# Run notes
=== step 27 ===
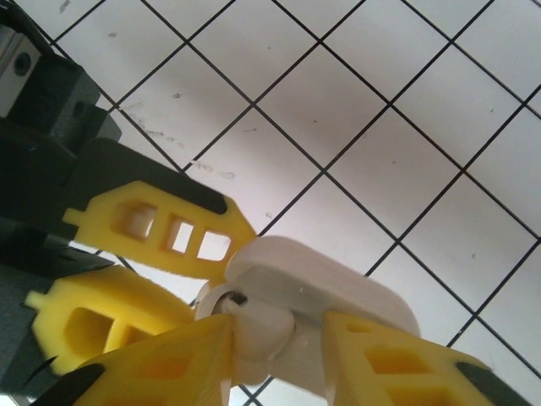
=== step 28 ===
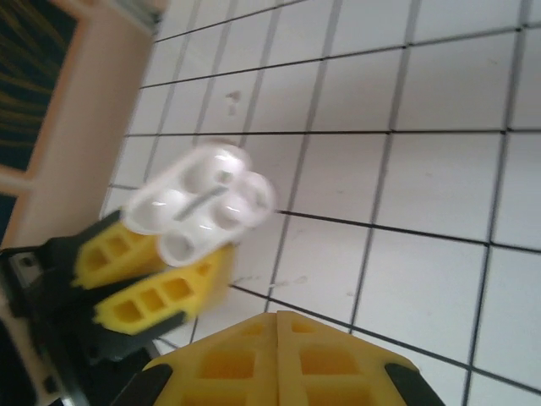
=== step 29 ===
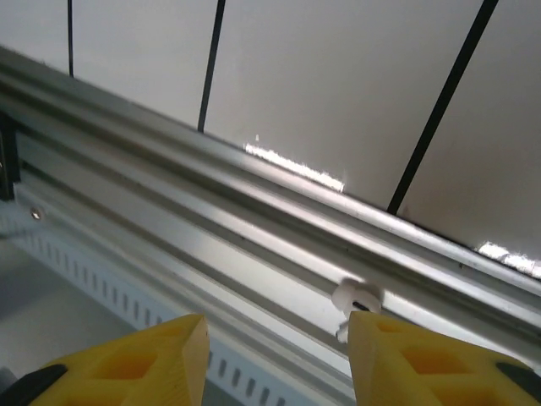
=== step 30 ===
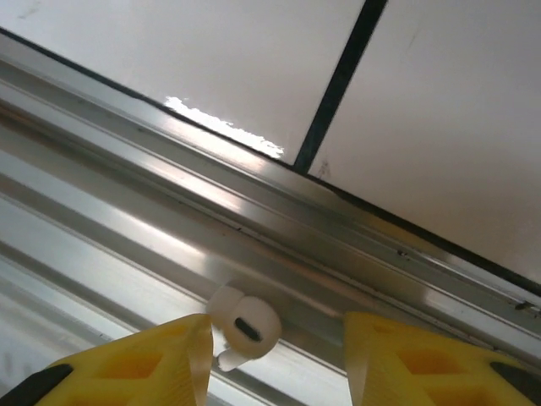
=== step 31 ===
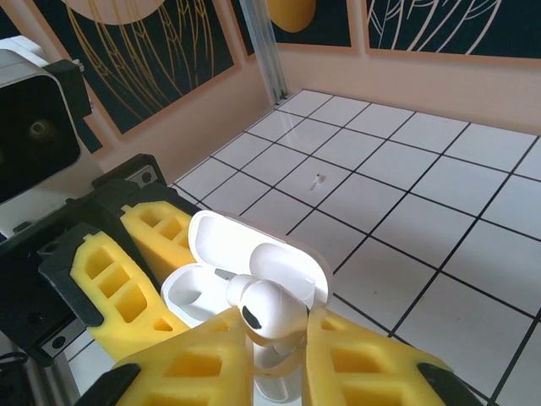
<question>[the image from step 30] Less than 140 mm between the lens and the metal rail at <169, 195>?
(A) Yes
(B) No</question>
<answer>A</answer>
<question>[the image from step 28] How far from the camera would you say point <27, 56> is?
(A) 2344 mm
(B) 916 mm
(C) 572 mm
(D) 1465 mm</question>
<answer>C</answer>
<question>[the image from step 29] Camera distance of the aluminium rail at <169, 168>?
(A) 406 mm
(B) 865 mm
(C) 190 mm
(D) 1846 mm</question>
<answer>C</answer>
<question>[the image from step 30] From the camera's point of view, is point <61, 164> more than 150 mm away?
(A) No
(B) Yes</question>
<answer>A</answer>
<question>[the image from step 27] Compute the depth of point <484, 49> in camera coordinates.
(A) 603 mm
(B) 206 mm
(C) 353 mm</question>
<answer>C</answer>
